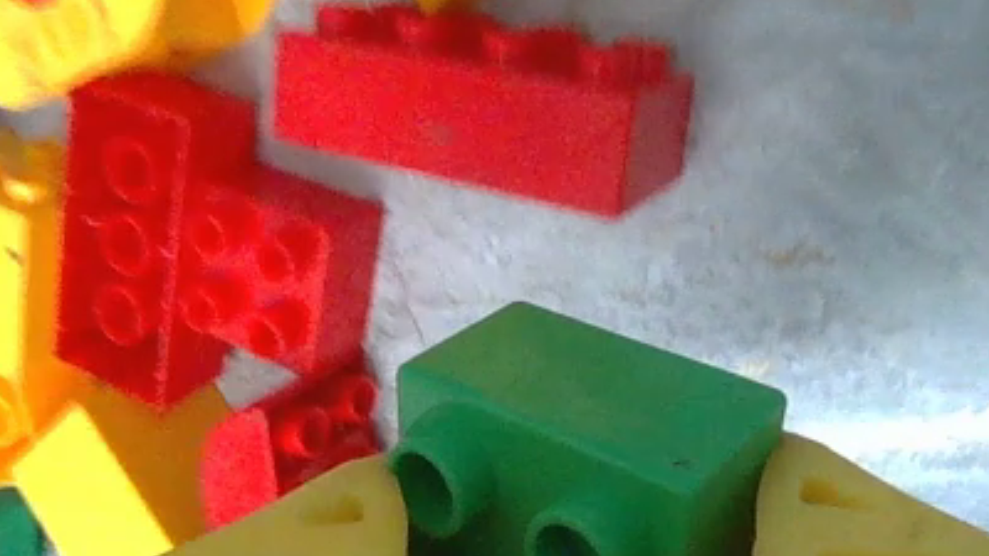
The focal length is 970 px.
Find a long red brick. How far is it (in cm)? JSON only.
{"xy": [483, 107], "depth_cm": 14.6}
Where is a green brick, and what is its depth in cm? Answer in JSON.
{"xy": [587, 505], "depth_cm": 7.7}
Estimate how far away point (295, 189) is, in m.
0.19
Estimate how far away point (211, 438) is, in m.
0.18
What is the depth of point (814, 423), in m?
0.17
